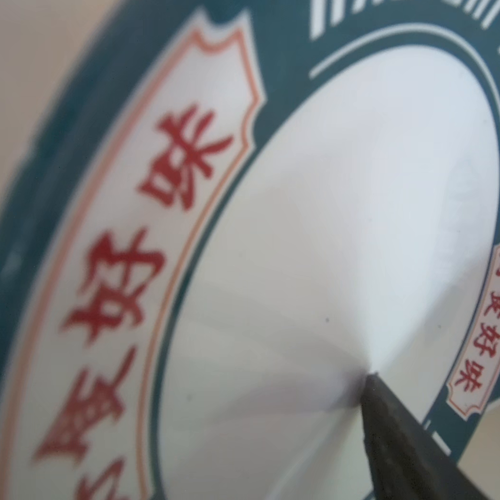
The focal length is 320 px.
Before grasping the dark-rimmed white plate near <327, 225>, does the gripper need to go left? no
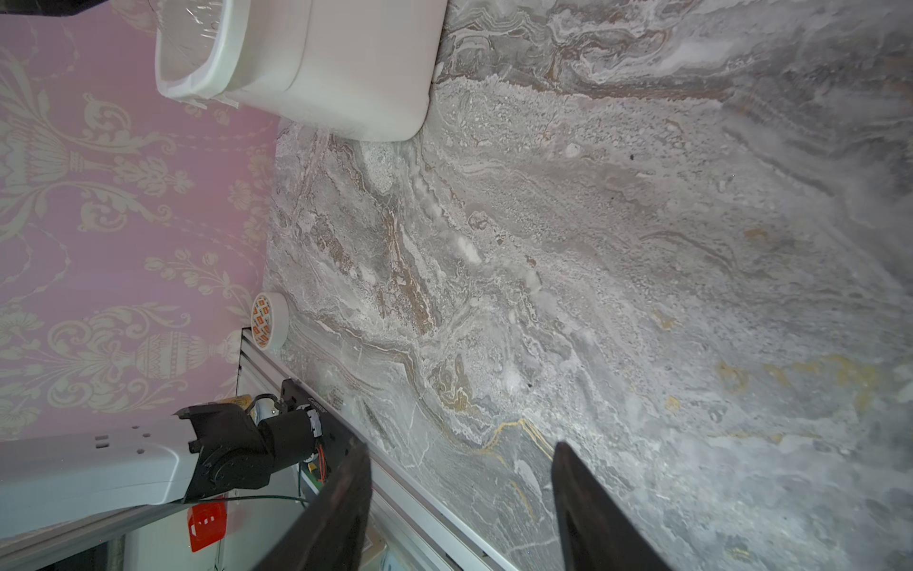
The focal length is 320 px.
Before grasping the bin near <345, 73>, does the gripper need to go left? yes
